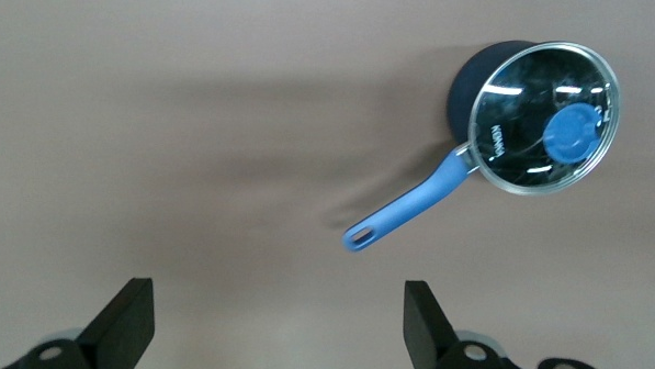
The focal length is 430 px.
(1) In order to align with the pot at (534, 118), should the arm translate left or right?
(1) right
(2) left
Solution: 1
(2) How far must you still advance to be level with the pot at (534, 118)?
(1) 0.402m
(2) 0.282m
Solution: 2
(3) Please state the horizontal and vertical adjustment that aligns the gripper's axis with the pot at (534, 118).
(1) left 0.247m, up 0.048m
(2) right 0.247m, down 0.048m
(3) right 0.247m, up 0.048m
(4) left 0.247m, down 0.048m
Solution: 3
